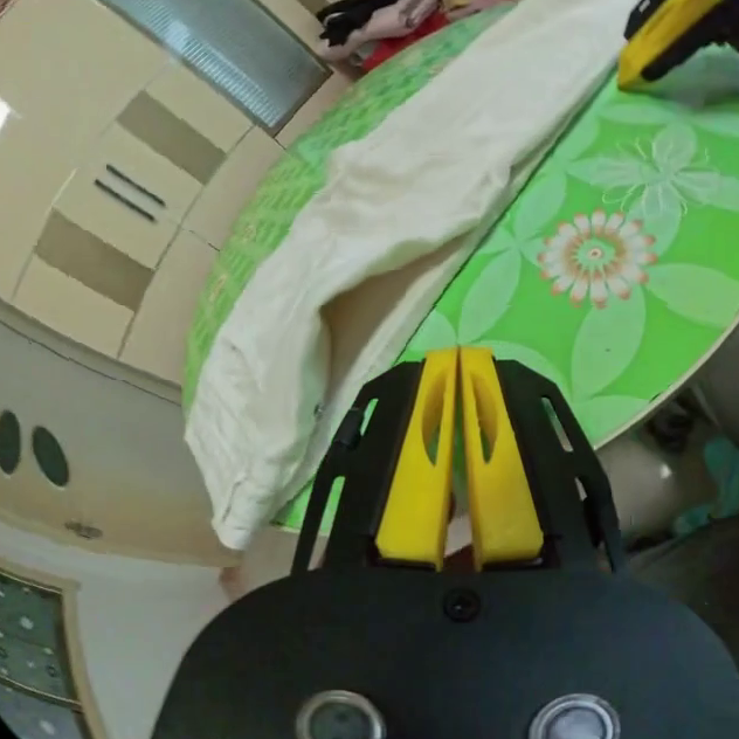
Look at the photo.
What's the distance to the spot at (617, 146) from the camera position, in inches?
6.6 inches.
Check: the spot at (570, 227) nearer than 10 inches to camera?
Yes.
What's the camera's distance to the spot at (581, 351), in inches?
6.1 inches.
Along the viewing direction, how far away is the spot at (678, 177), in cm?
12.9 centimeters.
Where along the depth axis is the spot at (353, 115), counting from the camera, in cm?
63.2 centimeters.
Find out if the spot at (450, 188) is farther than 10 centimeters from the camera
Yes.
